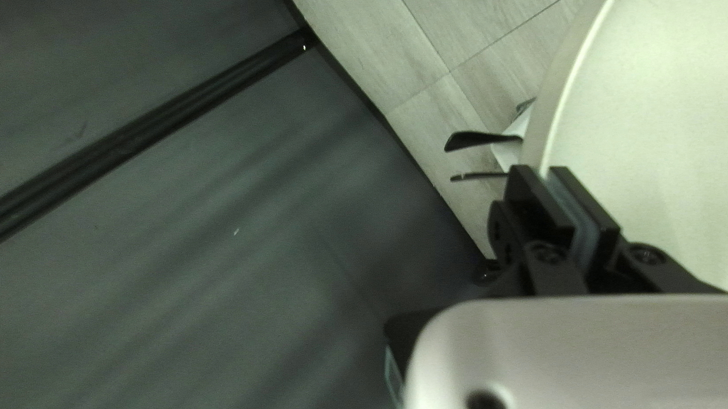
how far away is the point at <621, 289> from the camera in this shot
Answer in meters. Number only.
0.114

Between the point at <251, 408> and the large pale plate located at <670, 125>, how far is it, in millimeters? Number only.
554

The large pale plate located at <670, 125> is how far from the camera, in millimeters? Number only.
166

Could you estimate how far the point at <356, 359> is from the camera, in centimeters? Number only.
64.4

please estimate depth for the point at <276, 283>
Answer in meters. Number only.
0.628

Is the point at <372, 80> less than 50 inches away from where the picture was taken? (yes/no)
yes

